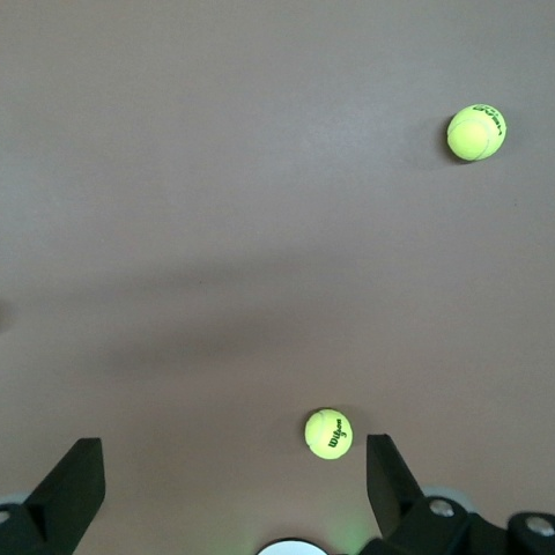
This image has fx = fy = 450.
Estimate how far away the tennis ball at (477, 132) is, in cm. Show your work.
Real size ~ 6.5 cm
Opposite edges: (448, 132), (505, 132)
Size in pixels = 505 - 448 = 57 px
Distance = focal length * real size / size in pixels = 450 * 6.5 / 57 = 51.3 cm
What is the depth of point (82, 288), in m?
0.656
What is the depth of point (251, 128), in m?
0.594
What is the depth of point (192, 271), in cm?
64.0
